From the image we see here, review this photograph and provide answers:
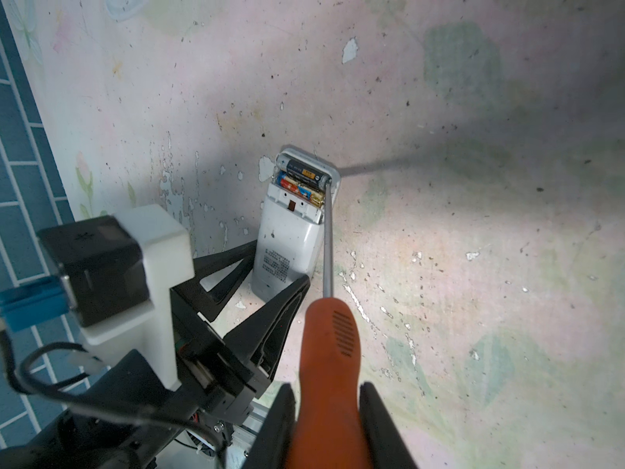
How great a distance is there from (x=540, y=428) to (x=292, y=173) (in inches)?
8.72

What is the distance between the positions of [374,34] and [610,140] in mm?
126

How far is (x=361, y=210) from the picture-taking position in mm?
185

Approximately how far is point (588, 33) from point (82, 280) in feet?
0.730

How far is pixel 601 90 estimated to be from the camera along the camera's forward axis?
0.111 meters

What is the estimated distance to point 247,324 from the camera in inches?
6.65

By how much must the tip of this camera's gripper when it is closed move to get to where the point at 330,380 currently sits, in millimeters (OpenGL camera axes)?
(2, 16, 20)

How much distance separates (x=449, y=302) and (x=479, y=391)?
0.060m

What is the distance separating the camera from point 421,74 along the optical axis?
14.8 centimetres

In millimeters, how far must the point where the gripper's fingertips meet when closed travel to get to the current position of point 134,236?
96

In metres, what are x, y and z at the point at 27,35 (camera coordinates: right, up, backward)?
(-0.413, 0.270, -0.418)

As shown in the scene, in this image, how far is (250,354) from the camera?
156 millimetres

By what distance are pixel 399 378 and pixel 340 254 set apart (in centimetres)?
10.1

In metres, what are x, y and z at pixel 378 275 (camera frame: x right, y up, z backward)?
(0.048, -0.029, -0.189)

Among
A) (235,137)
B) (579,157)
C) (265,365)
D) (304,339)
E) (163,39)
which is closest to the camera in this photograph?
(304,339)

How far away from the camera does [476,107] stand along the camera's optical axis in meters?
0.137

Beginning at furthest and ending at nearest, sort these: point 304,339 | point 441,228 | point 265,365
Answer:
1. point 265,365
2. point 441,228
3. point 304,339

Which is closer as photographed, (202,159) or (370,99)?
(370,99)

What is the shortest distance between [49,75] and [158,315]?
489 mm

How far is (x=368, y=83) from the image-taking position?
0.541 feet

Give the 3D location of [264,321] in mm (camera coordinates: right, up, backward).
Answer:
(-31, -54, -173)

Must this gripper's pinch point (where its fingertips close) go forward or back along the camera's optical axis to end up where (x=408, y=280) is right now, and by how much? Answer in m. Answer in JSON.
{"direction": "forward", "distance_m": 0.085}

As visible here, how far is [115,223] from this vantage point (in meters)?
0.117

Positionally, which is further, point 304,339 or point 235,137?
point 235,137

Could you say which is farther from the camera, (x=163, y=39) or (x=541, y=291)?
(x=163, y=39)

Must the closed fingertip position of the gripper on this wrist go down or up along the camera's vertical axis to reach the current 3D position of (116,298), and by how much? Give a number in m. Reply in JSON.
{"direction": "up", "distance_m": 0.030}

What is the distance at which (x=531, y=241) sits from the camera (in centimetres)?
13.5
